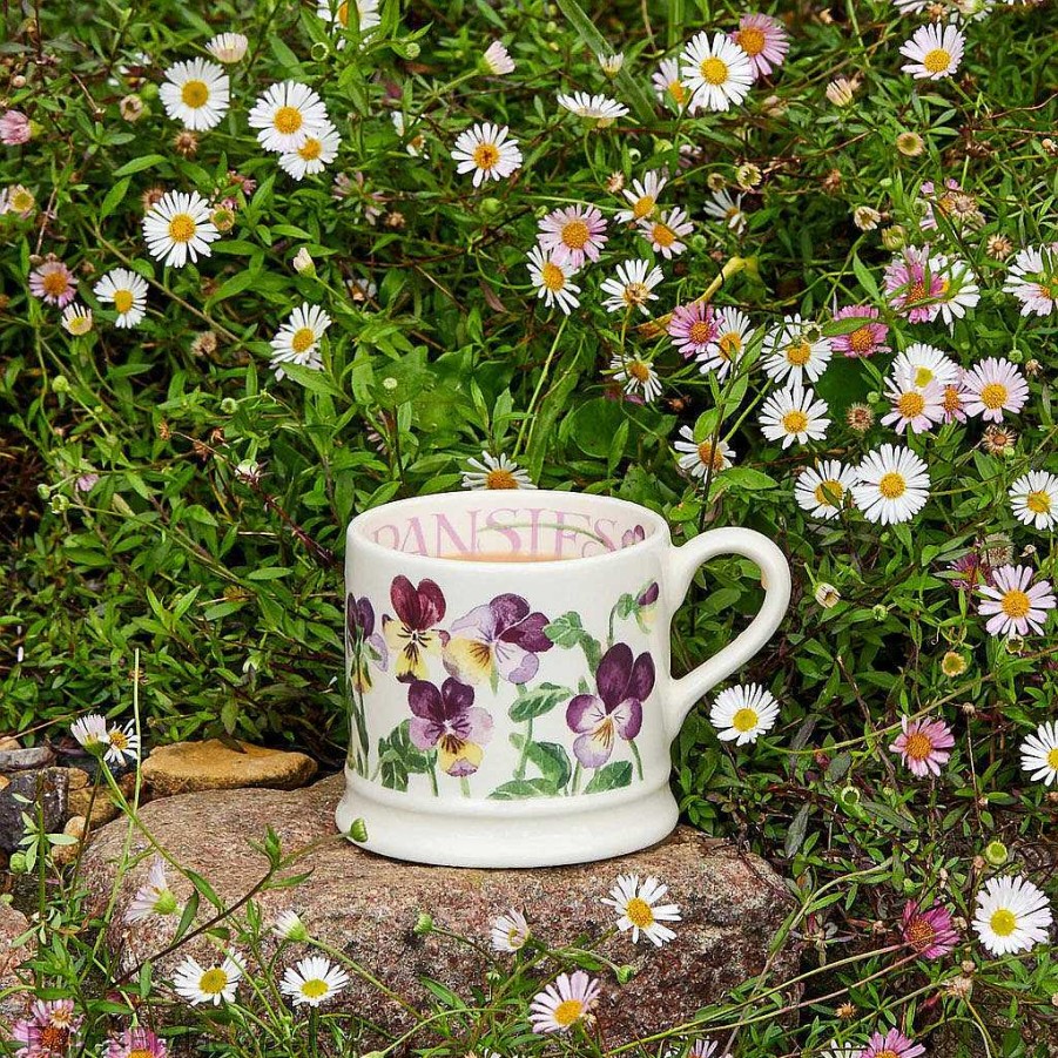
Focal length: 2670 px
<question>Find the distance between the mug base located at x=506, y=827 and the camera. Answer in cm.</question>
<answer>61.1</answer>
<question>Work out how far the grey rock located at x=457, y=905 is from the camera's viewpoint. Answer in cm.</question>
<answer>60.3</answer>
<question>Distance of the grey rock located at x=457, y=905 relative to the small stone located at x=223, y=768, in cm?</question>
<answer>10.6</answer>
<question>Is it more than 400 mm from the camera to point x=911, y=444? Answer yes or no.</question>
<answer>Yes</answer>
